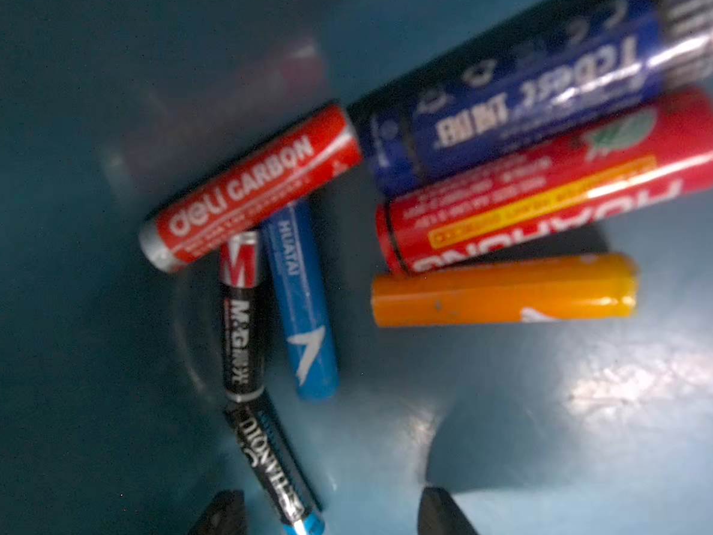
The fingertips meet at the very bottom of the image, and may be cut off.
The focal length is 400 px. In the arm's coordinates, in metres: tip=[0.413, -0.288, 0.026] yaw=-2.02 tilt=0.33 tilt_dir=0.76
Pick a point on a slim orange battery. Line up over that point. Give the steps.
Slim orange battery: at (583, 286)
Spot straight below the gripper: (353, 464)
Error right in the image ≈ 0.042 m
Error up in the image ≈ 0.057 m
Image right, in the arm's axes = (cos(yaw), sin(yaw)) = (cos(-2.02), sin(-2.02)) = (-0.434, -0.901)
Image up, in the arm's axes = (-sin(yaw), cos(yaw)) = (0.901, -0.434)
Move = error right × image right + error up × image up = 0.042 × (-0.434, -0.901) + 0.057 × (0.901, -0.434) = (0.033, -0.063) m
Target = tip + move = (0.413, -0.288) + (0.033, -0.063) = (0.446, -0.351) m
Distance to move = √(0.033² + (-0.063)²) = 0.071 m
Lined up to begin with (within 0.02 m)? 0.071 ≥ 0.02, so no
